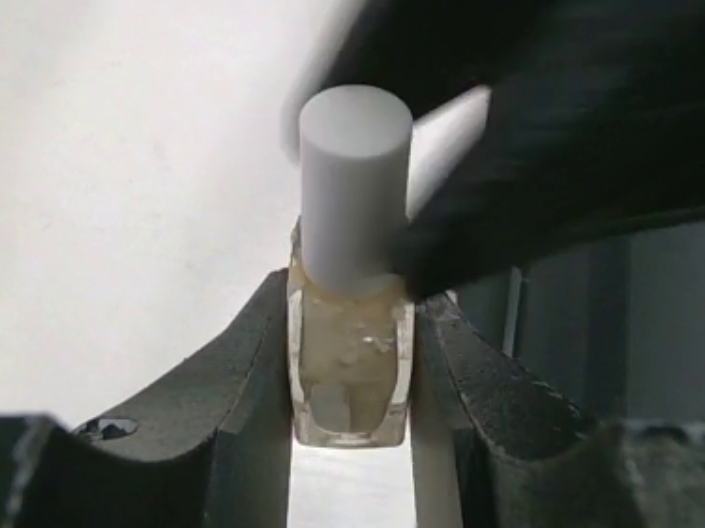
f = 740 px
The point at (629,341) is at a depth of 41.1cm.
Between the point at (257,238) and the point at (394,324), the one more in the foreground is the point at (394,324).
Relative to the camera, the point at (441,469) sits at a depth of 8.7cm.
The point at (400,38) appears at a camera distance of 10.0cm.
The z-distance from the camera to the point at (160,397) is 8.9cm.
